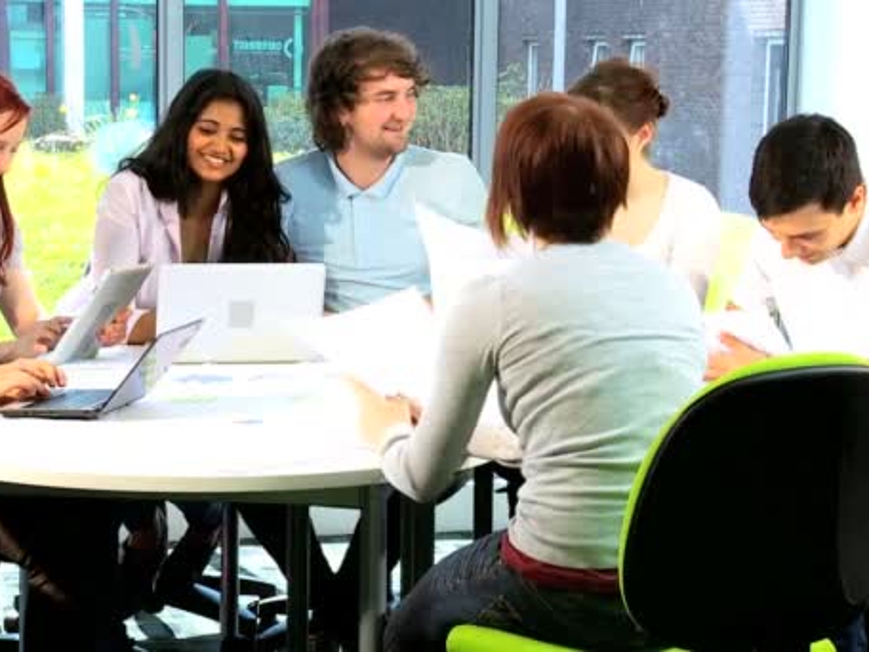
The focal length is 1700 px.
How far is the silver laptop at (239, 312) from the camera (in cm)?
321.9
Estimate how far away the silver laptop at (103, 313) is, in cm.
310.0
